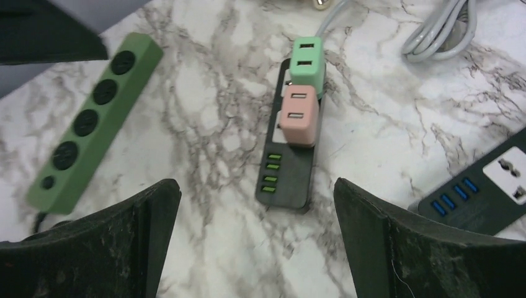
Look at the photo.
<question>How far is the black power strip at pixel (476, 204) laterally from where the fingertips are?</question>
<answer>7 inches to the right.</answer>
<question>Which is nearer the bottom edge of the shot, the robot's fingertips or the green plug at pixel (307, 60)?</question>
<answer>The robot's fingertips.</answer>
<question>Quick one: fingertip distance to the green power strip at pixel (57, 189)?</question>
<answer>Approximately 11 inches.</answer>
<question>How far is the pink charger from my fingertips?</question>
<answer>Approximately 4 inches.</answer>
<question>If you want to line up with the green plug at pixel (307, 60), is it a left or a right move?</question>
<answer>Right.</answer>
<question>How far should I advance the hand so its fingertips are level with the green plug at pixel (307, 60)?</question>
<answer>Approximately 5 inches.</answer>
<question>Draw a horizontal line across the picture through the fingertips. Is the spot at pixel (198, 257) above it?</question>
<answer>No.</answer>
